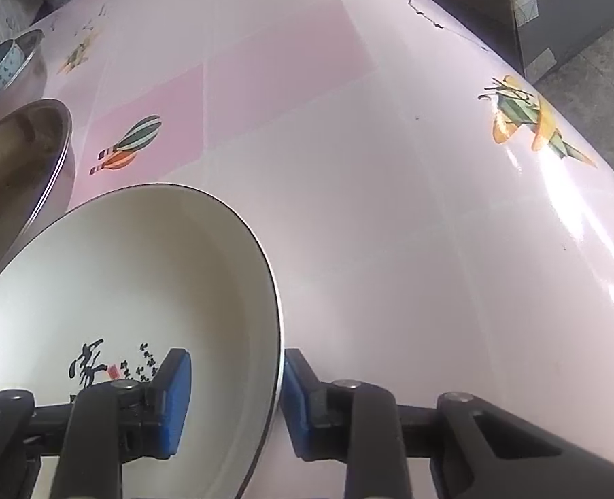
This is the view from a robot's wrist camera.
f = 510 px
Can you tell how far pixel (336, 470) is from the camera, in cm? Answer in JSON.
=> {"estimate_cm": 14.3}
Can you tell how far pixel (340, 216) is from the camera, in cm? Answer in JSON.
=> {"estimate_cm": 20.4}
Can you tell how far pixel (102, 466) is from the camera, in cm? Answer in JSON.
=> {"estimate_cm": 6.3}
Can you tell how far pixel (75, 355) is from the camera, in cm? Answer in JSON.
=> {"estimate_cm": 19.8}
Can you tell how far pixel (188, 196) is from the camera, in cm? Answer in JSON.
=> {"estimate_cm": 18.1}
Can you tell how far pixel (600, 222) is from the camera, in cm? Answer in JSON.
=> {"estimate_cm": 16.1}
